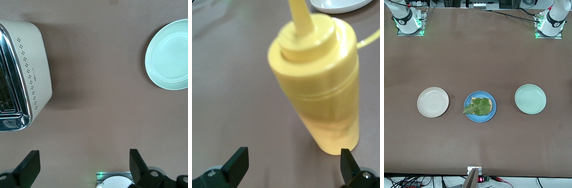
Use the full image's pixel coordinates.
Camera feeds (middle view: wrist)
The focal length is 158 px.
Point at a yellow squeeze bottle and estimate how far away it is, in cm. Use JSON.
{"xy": [317, 86], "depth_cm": 9.4}
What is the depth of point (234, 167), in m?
0.122
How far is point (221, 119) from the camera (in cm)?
31.5
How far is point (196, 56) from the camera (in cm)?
50.5
